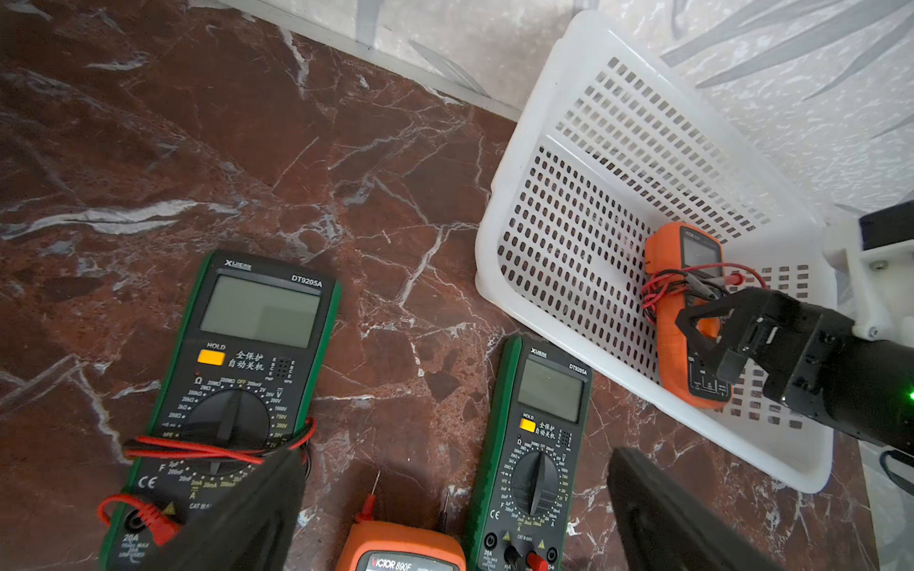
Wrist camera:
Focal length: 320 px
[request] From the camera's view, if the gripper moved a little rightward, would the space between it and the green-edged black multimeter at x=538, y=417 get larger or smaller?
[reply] Smaller
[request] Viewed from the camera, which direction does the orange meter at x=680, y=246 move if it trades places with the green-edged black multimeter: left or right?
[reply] Left
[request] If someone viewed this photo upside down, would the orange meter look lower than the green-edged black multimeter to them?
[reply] Yes
